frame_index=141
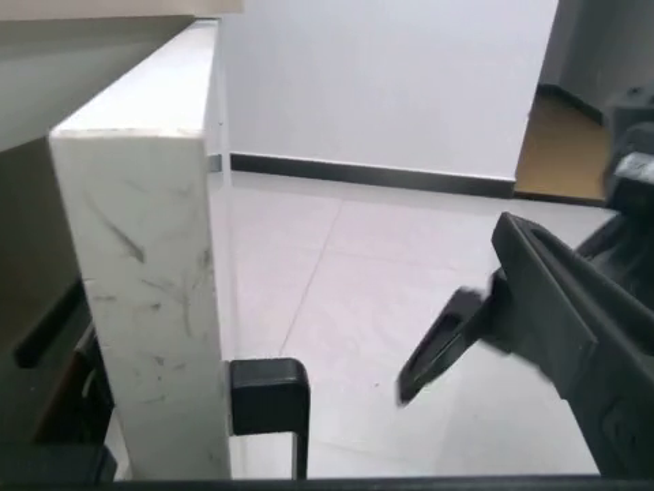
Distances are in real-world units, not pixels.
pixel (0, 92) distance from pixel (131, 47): 12 cm
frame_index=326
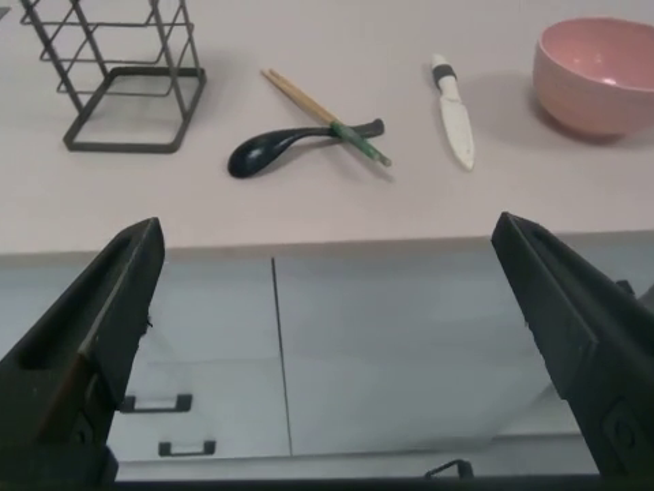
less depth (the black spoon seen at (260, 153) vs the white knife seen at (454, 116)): the black spoon
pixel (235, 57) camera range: 54 cm
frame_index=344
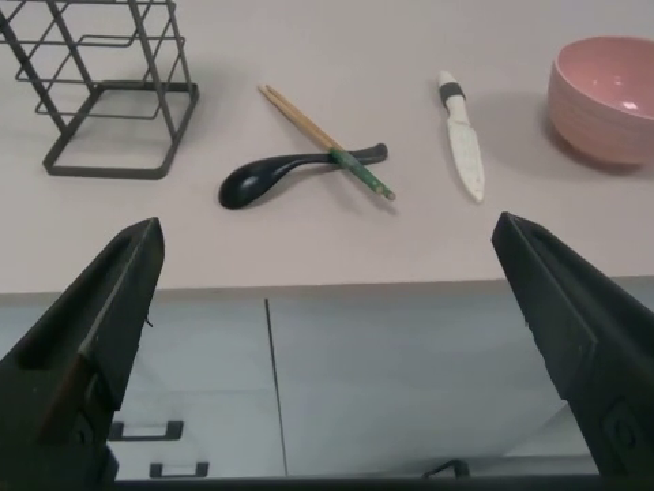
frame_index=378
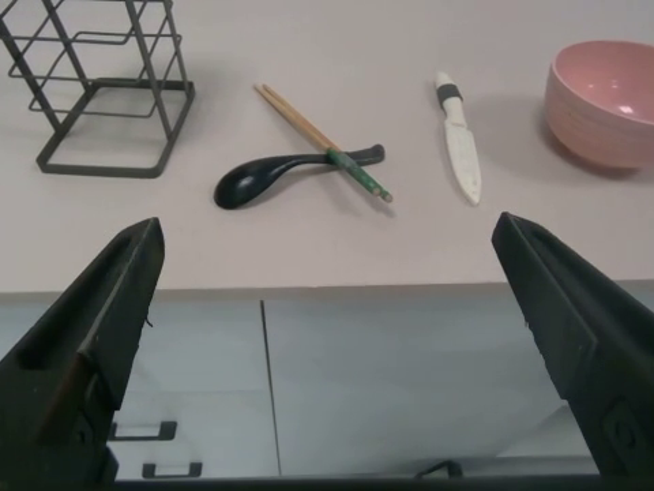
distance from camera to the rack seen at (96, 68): 49 cm
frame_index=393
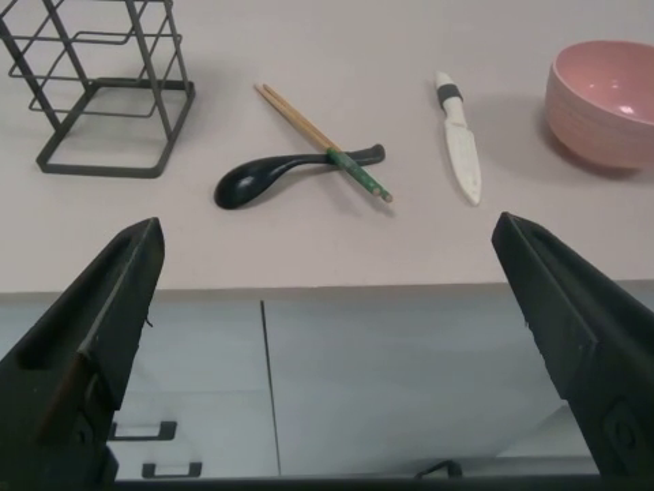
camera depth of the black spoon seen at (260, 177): 35 cm
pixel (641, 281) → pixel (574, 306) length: 31 cm
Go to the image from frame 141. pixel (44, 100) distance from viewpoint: 25 cm
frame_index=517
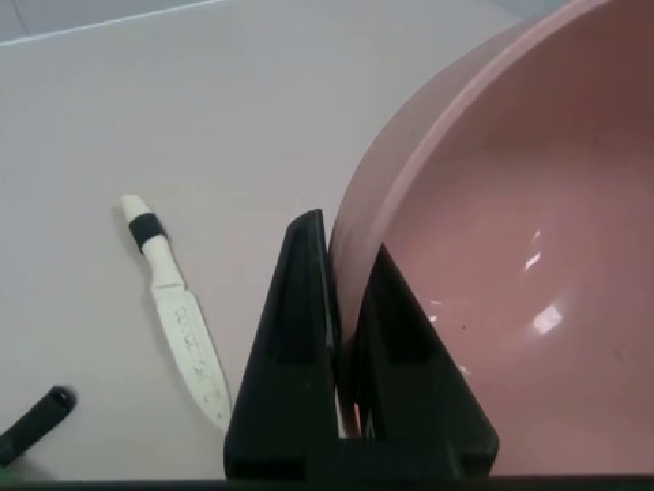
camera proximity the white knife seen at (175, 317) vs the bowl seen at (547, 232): the bowl
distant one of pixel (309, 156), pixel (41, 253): pixel (309, 156)
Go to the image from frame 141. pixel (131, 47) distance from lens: 32 cm
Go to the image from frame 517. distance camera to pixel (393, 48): 62 cm
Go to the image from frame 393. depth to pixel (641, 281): 34 cm
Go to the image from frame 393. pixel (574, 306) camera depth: 9 cm
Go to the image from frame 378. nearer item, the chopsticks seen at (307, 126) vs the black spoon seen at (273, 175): the black spoon
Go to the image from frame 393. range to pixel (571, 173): 42 cm
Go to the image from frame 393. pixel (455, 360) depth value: 48 cm
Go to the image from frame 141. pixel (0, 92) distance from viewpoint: 21 cm
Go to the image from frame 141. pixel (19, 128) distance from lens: 23 cm
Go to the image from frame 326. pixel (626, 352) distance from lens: 8 cm
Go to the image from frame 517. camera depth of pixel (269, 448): 6 cm
